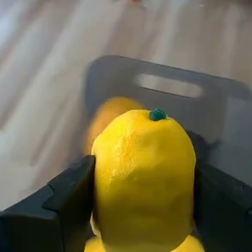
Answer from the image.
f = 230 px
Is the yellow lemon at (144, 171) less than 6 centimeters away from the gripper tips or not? Yes.
